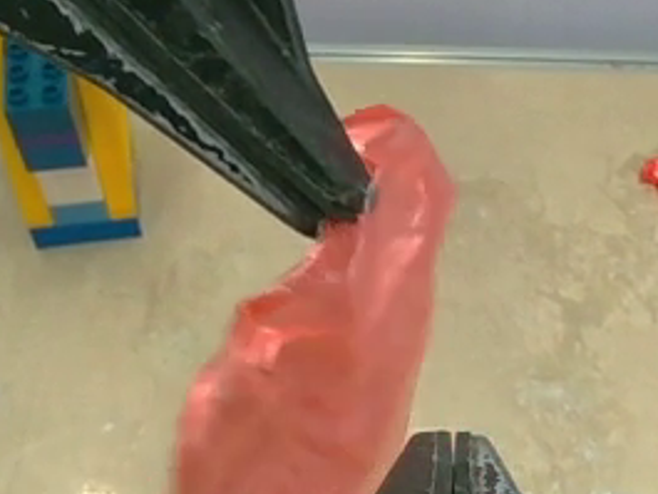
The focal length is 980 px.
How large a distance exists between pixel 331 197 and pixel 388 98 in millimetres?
570

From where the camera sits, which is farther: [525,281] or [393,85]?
[393,85]

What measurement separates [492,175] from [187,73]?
540 mm

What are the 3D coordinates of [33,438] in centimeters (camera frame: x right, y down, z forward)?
(-16.1, 10.6, 55.6)

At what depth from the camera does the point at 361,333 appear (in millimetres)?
156

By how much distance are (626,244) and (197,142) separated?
527 millimetres

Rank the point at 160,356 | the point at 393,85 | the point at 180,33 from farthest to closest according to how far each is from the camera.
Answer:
the point at 393,85
the point at 160,356
the point at 180,33

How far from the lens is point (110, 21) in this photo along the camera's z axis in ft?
0.476

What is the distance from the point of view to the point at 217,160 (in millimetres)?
152

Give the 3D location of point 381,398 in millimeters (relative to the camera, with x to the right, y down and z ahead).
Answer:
(9, 25, 161)

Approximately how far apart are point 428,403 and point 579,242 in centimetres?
15.9

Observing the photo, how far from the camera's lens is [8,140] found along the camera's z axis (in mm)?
565

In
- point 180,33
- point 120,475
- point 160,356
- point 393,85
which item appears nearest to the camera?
point 180,33

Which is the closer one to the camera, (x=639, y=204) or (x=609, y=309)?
(x=609, y=309)

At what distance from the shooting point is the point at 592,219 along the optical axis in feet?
2.116

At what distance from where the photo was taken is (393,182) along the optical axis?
0.166 m

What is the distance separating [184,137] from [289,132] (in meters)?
0.015

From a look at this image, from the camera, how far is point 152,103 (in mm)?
149

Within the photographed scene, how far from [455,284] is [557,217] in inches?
3.54

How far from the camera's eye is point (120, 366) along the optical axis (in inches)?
22.95

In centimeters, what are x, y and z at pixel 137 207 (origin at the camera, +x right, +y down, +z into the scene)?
(-11.5, -2.3, 62.7)

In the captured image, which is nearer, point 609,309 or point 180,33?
point 180,33

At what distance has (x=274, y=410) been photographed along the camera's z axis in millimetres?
156
